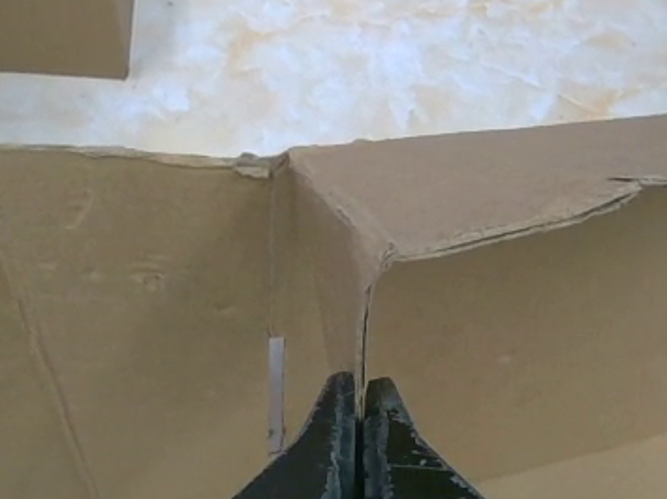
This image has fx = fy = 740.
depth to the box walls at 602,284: 23.6 centimetres.
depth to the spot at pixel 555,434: 29.3 centimetres.
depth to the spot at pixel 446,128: 40.0 centimetres.
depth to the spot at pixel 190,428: 22.4 centimetres.
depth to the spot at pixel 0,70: 37.5 centimetres.
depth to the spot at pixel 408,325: 21.6 centimetres.
